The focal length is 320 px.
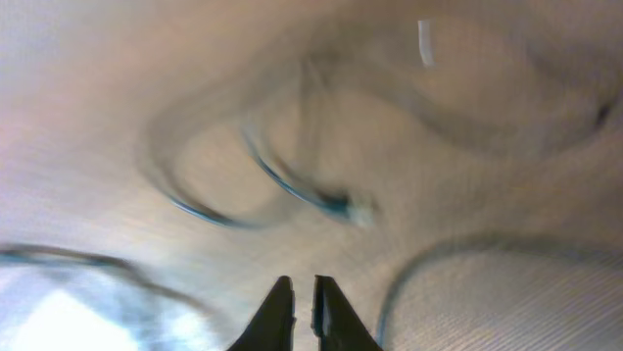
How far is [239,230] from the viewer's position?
20.1 centimetres

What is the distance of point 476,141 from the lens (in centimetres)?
19.6

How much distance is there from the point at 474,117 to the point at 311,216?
12.0 centimetres

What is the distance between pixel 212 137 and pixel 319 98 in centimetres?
8.0

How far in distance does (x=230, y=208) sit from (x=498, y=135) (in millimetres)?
173

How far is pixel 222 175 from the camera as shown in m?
0.213

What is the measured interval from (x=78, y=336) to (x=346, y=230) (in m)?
0.180

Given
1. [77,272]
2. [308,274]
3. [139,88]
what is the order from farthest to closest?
1. [139,88]
2. [77,272]
3. [308,274]

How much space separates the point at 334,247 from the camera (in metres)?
0.190

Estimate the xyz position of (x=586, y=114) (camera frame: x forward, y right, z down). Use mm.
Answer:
(191, 165, -37)

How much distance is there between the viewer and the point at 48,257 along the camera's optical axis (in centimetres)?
21.4

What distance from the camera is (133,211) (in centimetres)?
21.5

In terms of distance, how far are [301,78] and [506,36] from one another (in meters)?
0.141

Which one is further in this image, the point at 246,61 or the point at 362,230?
the point at 246,61

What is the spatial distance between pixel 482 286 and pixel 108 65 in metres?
0.310

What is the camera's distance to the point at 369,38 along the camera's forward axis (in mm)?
227

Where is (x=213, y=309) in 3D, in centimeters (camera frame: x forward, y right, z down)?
(18.9, -5.9, 8.0)

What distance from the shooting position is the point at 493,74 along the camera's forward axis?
0.678 feet

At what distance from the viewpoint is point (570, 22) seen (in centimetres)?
20.9

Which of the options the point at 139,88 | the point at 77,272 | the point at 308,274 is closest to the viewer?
the point at 308,274

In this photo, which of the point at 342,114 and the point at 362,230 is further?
the point at 342,114

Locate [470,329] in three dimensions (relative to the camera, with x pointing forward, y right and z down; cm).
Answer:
(16.8, 8.4, 8.2)

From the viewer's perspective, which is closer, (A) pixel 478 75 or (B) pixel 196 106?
(A) pixel 478 75
